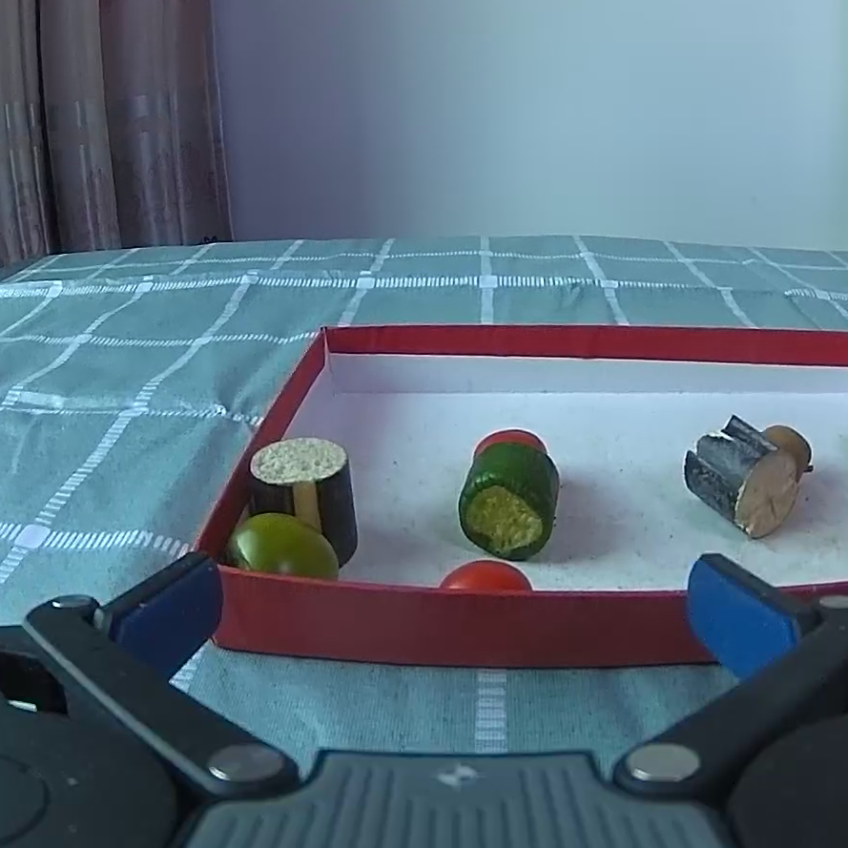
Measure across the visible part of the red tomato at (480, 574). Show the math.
Physical size ~ 2.1 cm
Endpoints: (450, 574), (526, 576)
Size in the image = sqrt((526 - 450)**2 + (576 - 574)**2) = 76 px
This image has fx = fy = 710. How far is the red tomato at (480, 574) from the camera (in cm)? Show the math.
Distance from the camera = focal length * physical size / size in the image = 710 * 2.1 / 76 = 19.6 cm
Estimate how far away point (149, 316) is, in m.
0.469
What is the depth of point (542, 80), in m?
1.091
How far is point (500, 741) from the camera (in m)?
0.169
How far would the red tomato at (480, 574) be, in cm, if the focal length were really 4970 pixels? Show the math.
Distance from the camera = focal length * physical size / size in the image = 4970 * 2.1 / 76 = 137.3 cm
